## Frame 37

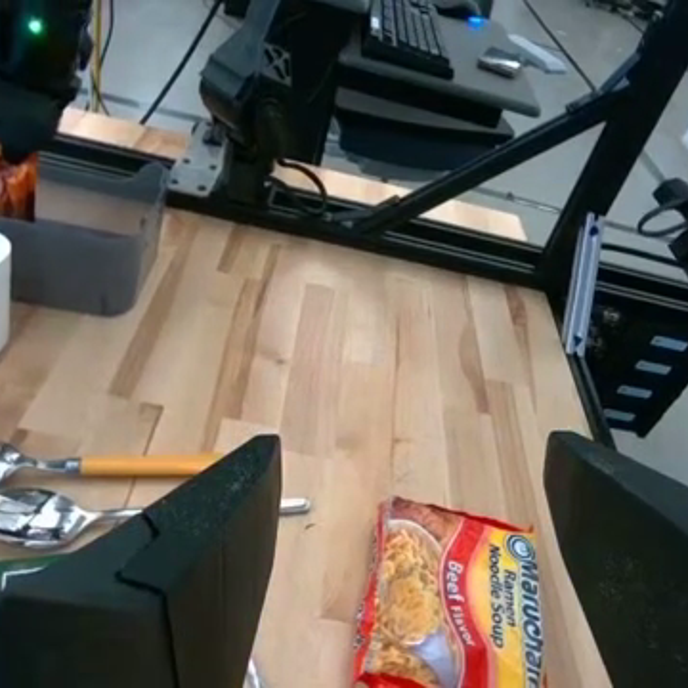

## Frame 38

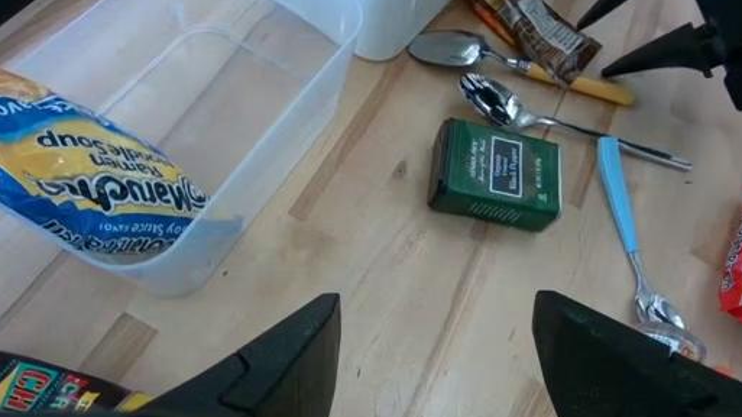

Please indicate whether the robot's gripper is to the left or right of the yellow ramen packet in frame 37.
Left.
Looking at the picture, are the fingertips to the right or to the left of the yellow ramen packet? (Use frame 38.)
Right.
